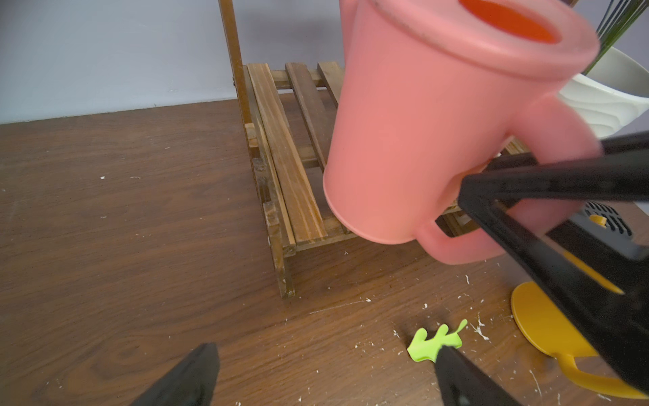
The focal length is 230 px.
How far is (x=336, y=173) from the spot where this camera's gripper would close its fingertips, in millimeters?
86

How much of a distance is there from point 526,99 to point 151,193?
434 millimetres

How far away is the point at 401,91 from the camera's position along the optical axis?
0.087 meters

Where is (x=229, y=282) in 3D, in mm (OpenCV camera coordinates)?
(-125, 87, 300)

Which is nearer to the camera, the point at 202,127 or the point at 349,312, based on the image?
the point at 349,312

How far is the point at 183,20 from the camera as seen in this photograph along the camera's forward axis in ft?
1.178

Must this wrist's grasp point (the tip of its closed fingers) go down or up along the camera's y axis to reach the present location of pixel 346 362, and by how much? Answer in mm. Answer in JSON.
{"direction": "down", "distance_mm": 118}

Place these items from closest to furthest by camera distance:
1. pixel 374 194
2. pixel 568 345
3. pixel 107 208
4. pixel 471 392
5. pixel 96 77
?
pixel 471 392 < pixel 374 194 < pixel 568 345 < pixel 107 208 < pixel 96 77

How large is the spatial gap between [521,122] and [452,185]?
3.6 cm

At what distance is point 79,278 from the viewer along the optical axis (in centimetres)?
27.9

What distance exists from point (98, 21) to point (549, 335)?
739 millimetres

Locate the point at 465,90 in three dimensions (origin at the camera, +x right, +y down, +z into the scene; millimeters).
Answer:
(49, -39, 79)

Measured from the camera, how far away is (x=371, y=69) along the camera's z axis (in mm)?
92

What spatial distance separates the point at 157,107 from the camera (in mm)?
437

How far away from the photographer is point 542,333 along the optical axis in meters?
0.297

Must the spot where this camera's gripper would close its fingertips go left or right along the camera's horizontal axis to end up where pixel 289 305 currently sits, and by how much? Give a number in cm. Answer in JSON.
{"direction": "left", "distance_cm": 4.5}

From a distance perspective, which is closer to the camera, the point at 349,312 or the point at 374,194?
the point at 374,194

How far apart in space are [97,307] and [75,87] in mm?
342

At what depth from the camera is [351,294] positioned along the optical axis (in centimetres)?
31.3

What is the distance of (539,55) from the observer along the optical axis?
0.230 ft

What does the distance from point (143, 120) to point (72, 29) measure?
13.1 centimetres

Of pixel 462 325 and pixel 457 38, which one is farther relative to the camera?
pixel 462 325

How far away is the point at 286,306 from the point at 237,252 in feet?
0.325

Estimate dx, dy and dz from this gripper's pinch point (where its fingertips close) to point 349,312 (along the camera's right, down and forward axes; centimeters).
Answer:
(3.2, 7.5, 20.6)

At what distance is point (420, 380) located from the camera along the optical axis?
271mm

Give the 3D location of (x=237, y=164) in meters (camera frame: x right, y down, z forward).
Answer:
(-0.155, -0.077, 0.403)

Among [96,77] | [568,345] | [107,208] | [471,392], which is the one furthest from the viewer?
[96,77]
